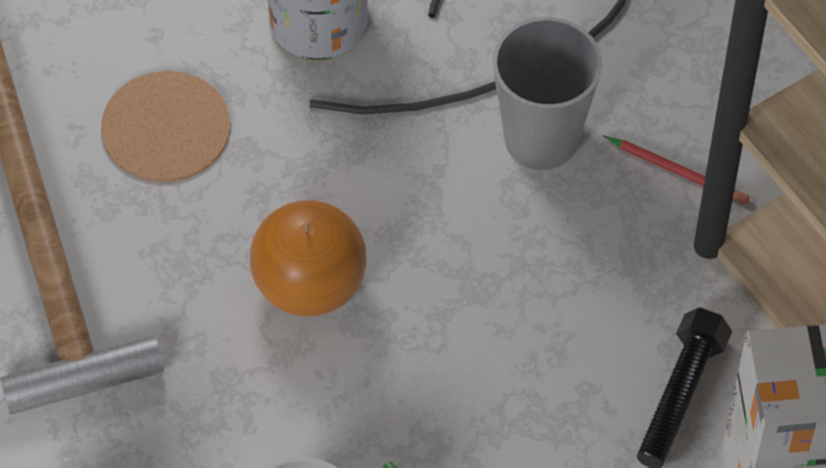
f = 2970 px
What is the direct line distance between the coaster at [166, 126] and the pen at [669, 165]?

About 0.37 meters

Compute the depth of the coaster at [166, 126] in camera coordinates.

About 2.17 meters

How far is the spot at pixel [119, 165] from where the picture was taken?

About 2.16 meters

depth from camera for the cup at [546, 78]

About 2.16 meters

